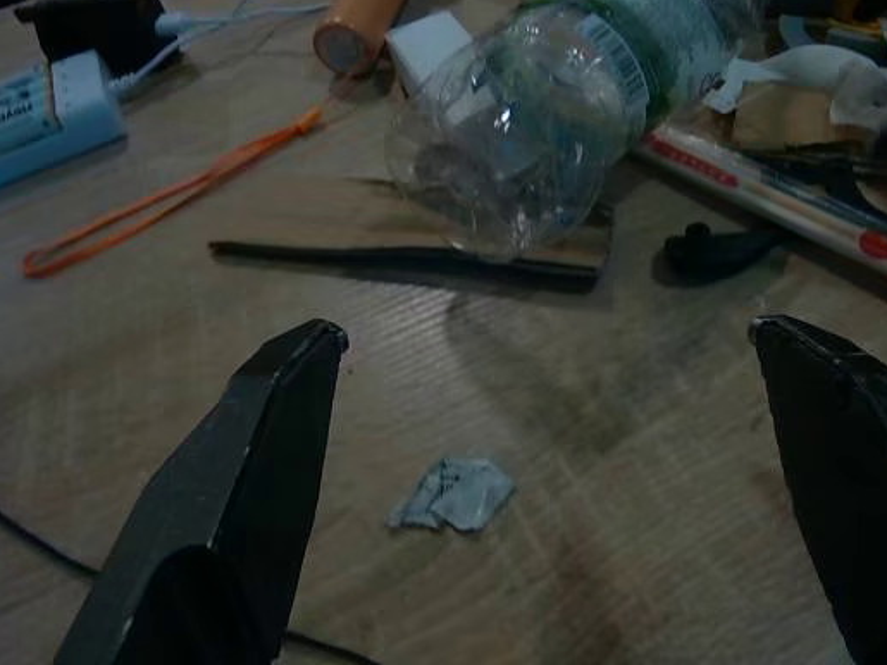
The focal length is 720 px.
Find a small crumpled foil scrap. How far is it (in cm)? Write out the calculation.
Position in the image: (453, 491)
Edges: (449, 528), (454, 456)
Size in the image = √((454 − 449)² + (528 − 456)²) = 72 px
True size ≈ 2.2 cm
Depth = focal length × true size / size in the image = 720 × 2.2 / 72 = 22.0 cm
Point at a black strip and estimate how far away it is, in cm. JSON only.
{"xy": [410, 259], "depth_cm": 29.0}
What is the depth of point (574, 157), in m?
0.240
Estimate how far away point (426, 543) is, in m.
0.210
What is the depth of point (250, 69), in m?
0.403
